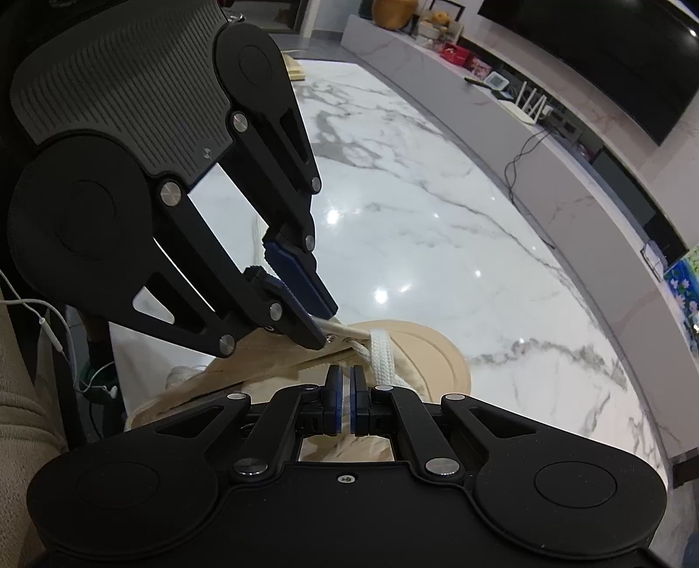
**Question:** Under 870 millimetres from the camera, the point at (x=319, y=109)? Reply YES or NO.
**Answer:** YES

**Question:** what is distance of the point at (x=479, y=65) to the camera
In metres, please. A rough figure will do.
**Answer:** The camera is 1.42 metres from the point at (x=479, y=65).

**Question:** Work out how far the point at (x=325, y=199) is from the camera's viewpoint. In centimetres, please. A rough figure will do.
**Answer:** It's roughly 35 centimetres from the lens.

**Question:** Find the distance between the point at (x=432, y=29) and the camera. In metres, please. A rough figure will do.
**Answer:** It's roughly 1.47 metres from the lens.

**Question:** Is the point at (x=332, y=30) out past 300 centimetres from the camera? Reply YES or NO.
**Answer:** NO

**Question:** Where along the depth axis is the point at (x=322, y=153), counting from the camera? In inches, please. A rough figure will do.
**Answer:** 16 inches, roughly.

